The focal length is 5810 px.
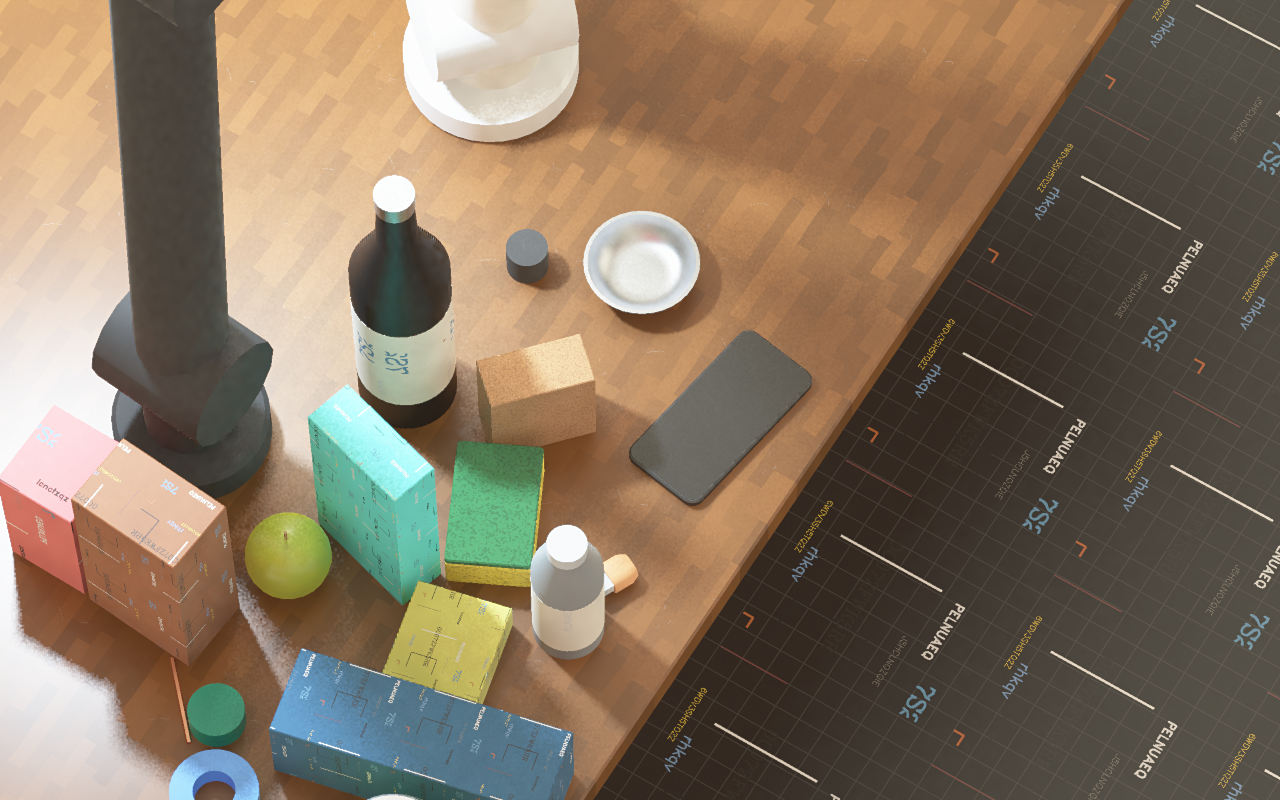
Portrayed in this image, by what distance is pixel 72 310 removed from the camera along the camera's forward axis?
4.48 metres

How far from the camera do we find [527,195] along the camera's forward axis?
4530 mm

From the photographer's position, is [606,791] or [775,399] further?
[606,791]

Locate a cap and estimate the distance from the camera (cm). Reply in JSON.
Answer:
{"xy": [527, 256], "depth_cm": 447.2}

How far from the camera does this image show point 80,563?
4328 millimetres

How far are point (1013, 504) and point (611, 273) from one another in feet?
2.38

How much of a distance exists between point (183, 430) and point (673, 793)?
83.3 cm

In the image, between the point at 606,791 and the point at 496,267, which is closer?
the point at 496,267

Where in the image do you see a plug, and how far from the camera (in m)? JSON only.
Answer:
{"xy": [618, 573], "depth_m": 4.362}

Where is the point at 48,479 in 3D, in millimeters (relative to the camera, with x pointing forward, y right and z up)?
(4279, -436, -59)

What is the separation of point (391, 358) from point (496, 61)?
0.28 metres

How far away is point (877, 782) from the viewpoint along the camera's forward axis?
4.98 m

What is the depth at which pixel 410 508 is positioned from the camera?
13.917 ft

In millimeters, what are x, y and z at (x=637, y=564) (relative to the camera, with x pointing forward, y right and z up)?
(4385, -2, -124)

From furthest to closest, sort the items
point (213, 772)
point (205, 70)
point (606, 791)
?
point (606, 791)
point (213, 772)
point (205, 70)

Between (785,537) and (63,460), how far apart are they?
976mm

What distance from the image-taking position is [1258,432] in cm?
513.5

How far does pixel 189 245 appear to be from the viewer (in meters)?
4.12

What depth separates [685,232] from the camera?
14.727 ft
